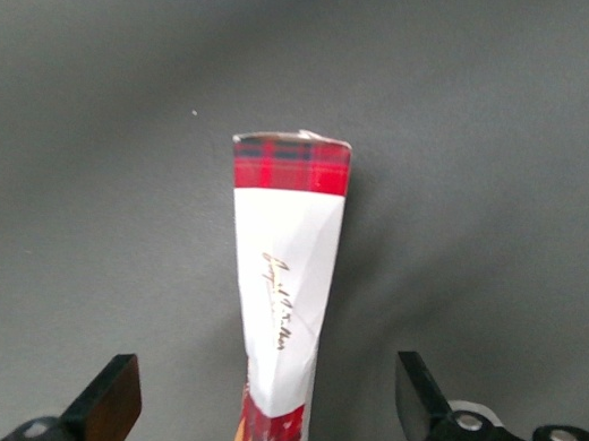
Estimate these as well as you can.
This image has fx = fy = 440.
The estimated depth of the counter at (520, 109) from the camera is 240 millimeters.
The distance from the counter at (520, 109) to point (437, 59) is 53 millimeters.
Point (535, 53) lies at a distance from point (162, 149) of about 219 millimeters.
